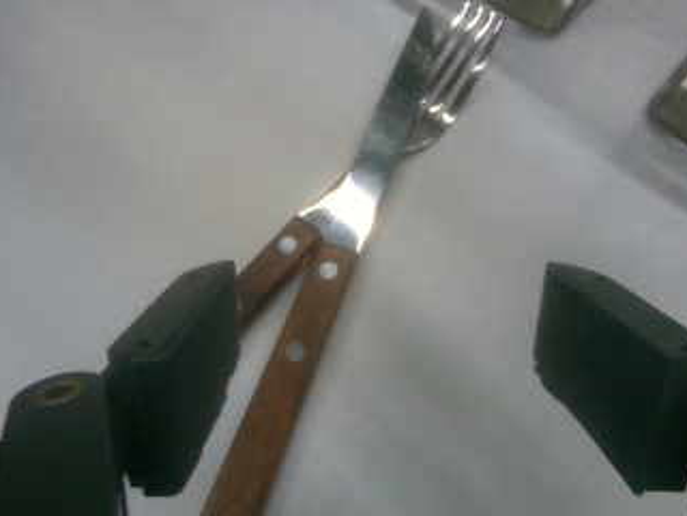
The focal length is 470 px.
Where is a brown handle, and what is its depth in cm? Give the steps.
Pixel: (243, 486)
Edge pixels: (262, 377), (304, 395)
Size in the image = √((304 - 262)² + (395 - 377)²) = 46 px
Real size ≈ 1.3 cm
Depth = focal length · real size / size in the image = 470 · 1.3 / 46 = 13.3 cm
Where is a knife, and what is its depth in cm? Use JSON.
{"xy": [320, 237], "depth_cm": 15.6}
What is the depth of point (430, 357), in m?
0.149
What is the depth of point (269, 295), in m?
0.149
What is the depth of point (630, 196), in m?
0.165
